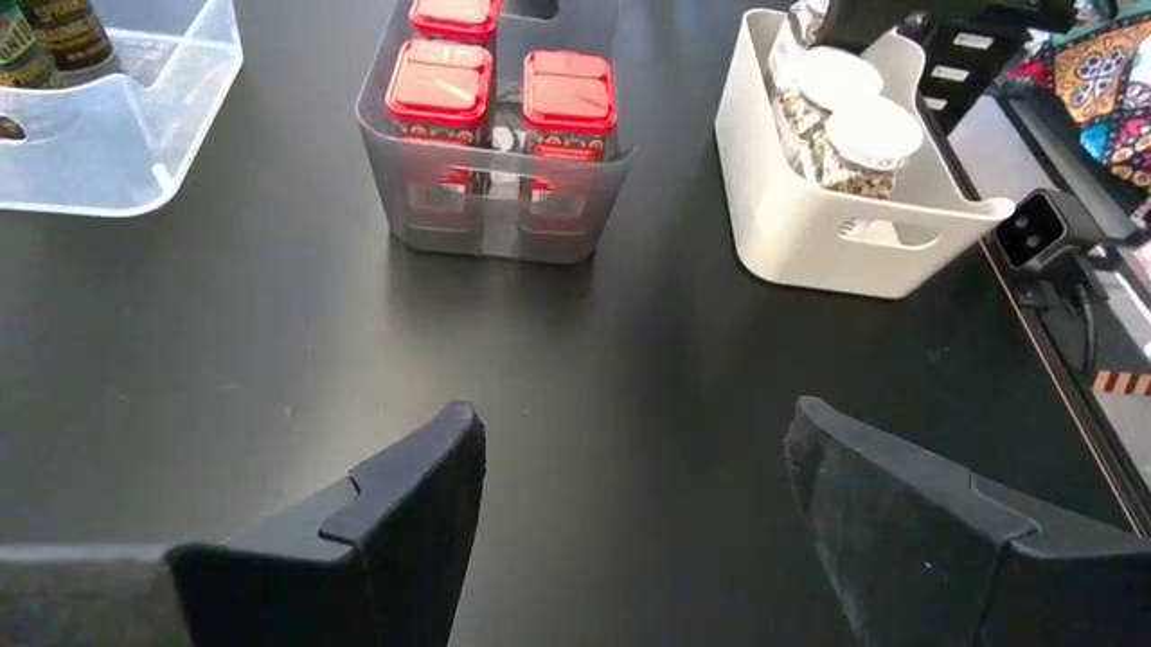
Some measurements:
If a crop mistakenly cut the white-capped spice jar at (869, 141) out of the photo, which half was removed, right or left?
1. right
2. left

1

If this photo were mirrored left to right, would the white-capped spice jar end up on the left half?
1. yes
2. no

1

